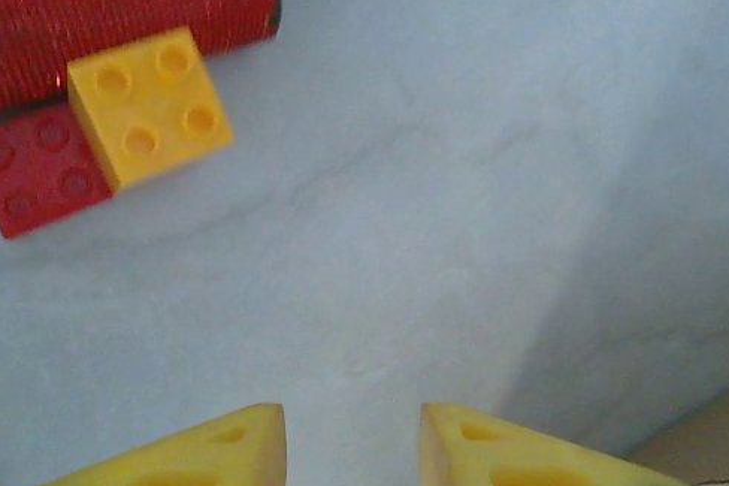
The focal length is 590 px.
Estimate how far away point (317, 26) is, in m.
0.231
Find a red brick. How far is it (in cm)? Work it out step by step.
Location: (21, 169)
Edge pixels: (13, 118), (56, 220)
Size in pixels = sqrt((56 - 13)^2 + (220 - 118)^2) = 111 px
True size ≈ 3.1 cm
Depth = focal length * true size / size in pixels = 590 * 3.1 / 111 = 16.5 cm
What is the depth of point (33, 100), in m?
0.171
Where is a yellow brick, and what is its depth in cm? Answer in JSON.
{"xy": [151, 106], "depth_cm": 14.6}
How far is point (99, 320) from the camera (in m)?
0.193
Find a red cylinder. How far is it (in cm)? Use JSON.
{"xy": [59, 24], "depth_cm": 15.7}
